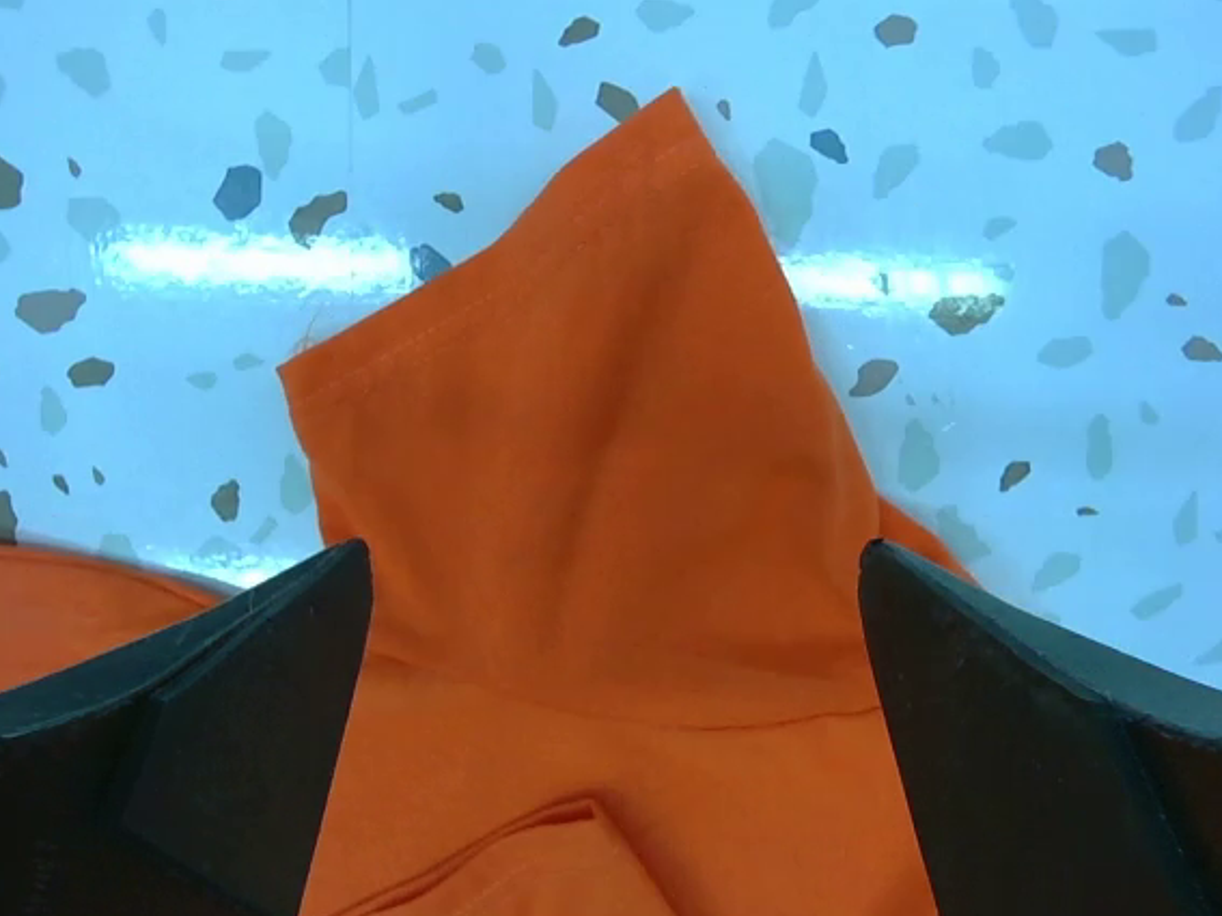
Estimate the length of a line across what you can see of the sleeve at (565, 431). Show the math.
True size ≈ 14.8 cm
Edge pixels: (487, 248), (690, 726)
Size in pixels = sqrt((690 - 487)^2 + (726 - 248)^2) = 519 px
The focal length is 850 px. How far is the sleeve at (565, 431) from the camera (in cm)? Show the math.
Depth = focal length * true size / size in pixels = 850 * 14.8 / 519 = 24.2 cm
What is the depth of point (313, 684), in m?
0.122
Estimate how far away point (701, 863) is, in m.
0.259
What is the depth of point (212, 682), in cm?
9.1
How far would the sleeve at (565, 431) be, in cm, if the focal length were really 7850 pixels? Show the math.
Depth = focal length * true size / size in pixels = 7850 * 14.8 / 519 = 223.9 cm
